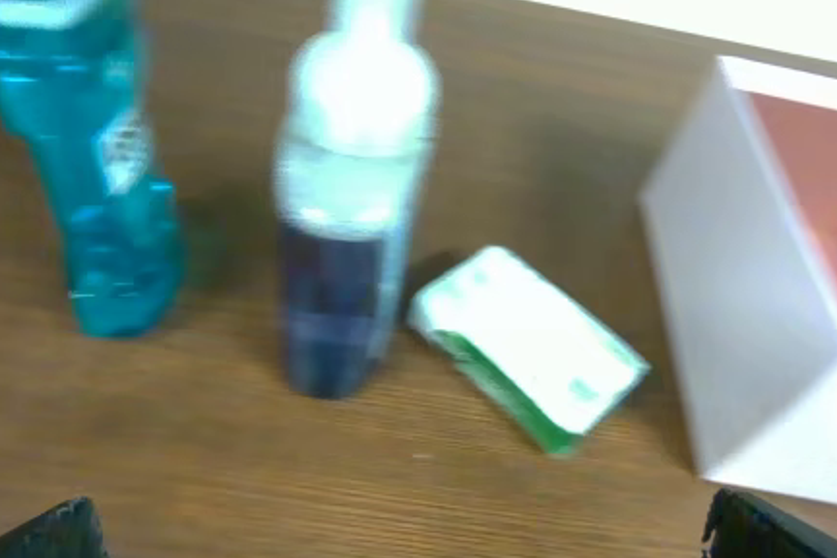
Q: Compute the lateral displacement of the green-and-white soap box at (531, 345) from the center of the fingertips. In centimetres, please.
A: 4.8cm right
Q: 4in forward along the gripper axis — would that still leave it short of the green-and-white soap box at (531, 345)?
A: yes
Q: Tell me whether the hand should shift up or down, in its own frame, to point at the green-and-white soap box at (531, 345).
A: down
